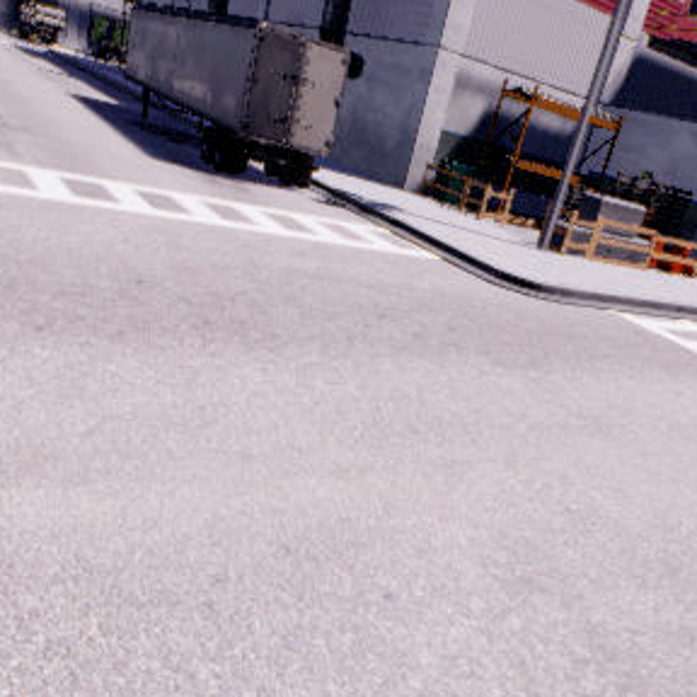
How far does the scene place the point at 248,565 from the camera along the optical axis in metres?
4.95

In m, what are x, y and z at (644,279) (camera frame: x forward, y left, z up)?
(22.19, -8.70, 1.93)

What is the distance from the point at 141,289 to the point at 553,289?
32.0 feet

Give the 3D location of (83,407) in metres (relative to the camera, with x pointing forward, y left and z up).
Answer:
(6.61, 2.17, -0.53)

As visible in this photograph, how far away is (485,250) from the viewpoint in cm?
1954

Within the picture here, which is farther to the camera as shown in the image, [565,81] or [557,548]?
[565,81]

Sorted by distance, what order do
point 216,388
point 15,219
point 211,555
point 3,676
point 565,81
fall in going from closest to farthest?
point 3,676 → point 211,555 → point 216,388 → point 15,219 → point 565,81

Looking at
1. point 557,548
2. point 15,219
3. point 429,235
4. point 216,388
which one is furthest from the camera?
point 429,235

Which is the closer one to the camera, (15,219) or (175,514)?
(175,514)

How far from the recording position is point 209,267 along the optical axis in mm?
12169

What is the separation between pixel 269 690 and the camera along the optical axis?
12.9 feet

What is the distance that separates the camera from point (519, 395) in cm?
971

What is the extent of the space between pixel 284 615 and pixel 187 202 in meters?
13.7

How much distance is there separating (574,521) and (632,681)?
82.5 inches

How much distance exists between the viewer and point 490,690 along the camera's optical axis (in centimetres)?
425

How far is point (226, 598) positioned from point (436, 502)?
234 cm

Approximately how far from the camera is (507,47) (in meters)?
28.8

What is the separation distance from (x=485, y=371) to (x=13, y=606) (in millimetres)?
7293

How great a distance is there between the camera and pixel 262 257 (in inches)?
540

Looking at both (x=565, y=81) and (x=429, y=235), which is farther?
(x=565, y=81)

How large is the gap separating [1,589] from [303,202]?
59.2 feet

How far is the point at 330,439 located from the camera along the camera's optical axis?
712cm

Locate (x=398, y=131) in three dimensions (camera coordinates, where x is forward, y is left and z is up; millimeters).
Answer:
(29627, -1986, 7895)
